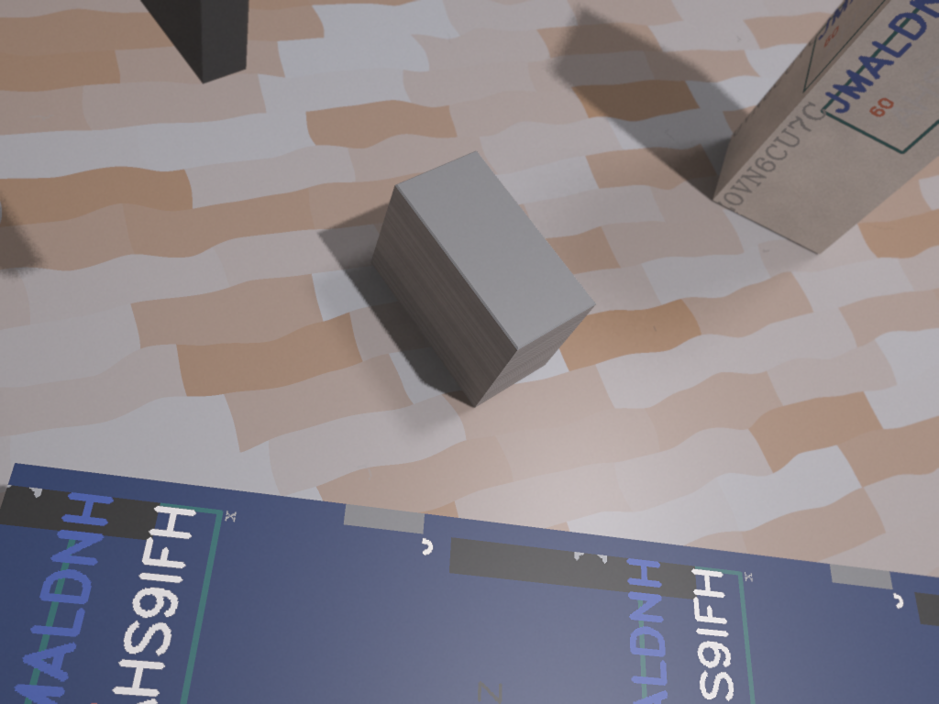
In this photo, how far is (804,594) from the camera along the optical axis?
0.689 ft

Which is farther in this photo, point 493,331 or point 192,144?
point 192,144

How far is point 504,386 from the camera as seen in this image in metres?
0.243

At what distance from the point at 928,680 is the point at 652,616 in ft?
0.254

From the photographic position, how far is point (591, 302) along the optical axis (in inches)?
8.68

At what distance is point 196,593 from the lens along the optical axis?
172 millimetres

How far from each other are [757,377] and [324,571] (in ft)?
0.547

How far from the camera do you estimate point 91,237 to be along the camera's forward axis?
0.767ft

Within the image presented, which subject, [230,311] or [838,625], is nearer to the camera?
[838,625]

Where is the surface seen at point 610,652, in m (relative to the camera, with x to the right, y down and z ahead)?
(0.033, 0.070, 0.190)

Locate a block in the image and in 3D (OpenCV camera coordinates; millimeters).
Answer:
(477,276), at (2, -20, 214)

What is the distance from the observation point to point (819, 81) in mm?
252

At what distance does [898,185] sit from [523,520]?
0.169m

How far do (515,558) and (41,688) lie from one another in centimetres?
10.1

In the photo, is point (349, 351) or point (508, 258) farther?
point (349, 351)

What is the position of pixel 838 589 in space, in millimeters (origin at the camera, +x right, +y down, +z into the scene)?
(96, 62, 213)

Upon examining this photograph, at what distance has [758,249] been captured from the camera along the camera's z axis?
0.303 meters

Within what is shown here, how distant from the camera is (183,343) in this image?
0.747 feet
